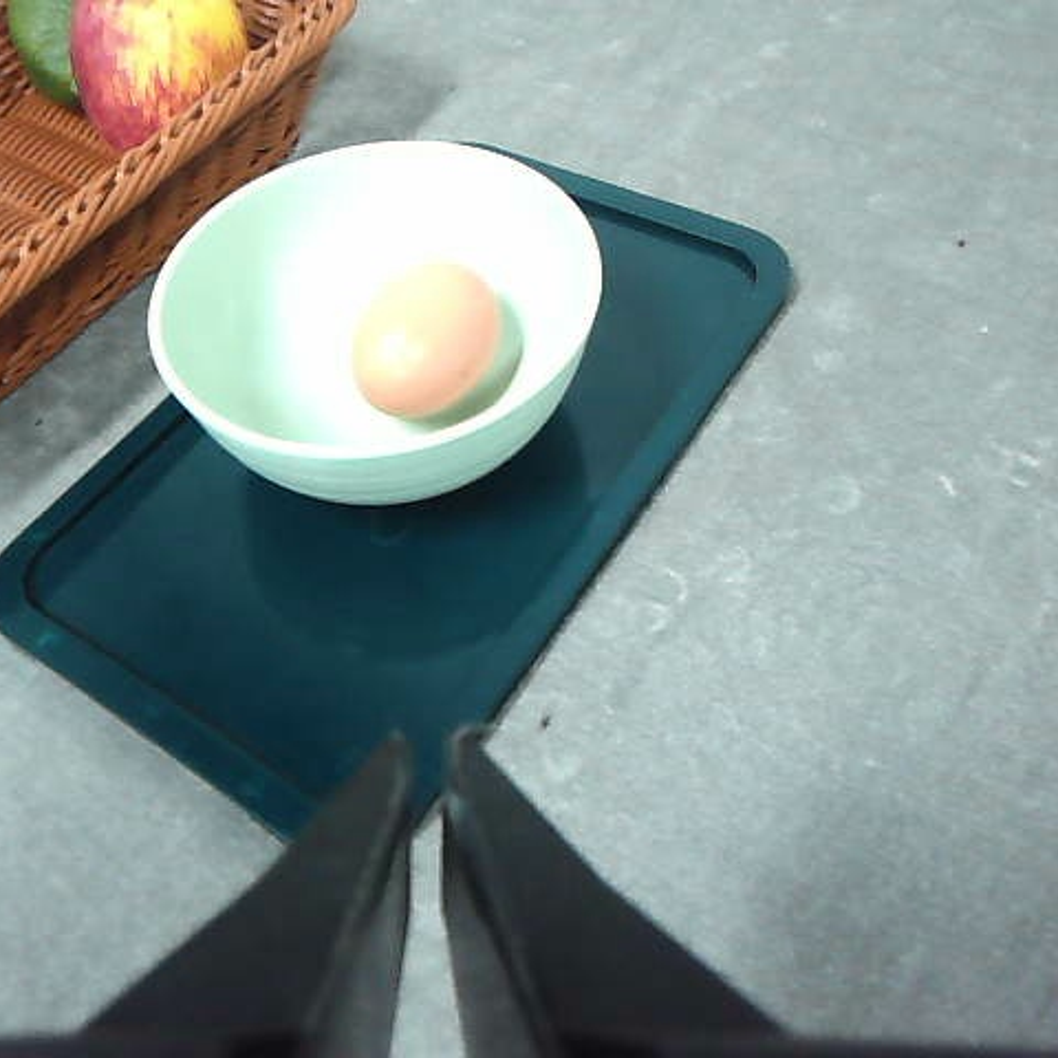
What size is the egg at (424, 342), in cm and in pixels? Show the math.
True size ≈ 5.2 cm
Edges: (381, 408), (471, 272)
Apparent size = sqrt((471 - 381)^2 + (408 - 272)^2) = 163 px
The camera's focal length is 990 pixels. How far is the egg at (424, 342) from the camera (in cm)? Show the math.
Distance = focal length * true size / apparent size = 990 * 5.2 / 163 = 31.6 cm
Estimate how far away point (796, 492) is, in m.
0.312
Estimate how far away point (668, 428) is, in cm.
32.1
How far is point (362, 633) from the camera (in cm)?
29.6
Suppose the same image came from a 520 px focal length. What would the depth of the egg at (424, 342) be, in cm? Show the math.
Distance = focal length * true size / apparent size = 520 * 5.2 / 163 = 16.6 cm
